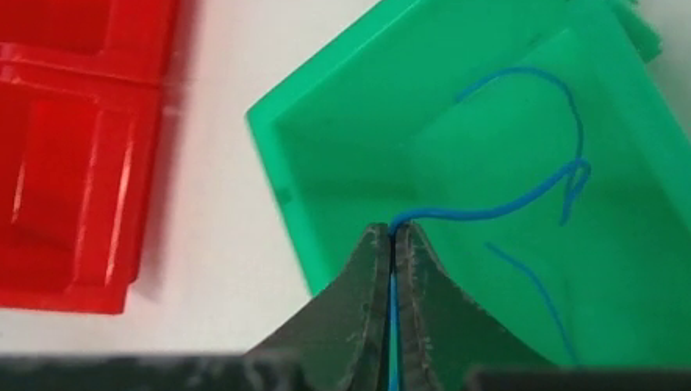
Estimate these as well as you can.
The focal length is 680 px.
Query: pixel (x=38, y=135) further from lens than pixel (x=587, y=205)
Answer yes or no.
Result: Yes
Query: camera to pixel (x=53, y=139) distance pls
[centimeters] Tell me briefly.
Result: Somewhere near 46.2 cm.
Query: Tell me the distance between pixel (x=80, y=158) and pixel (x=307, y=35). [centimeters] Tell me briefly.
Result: ~19.5 cm
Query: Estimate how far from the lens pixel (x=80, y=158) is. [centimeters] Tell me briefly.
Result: Approximately 44.2 cm.
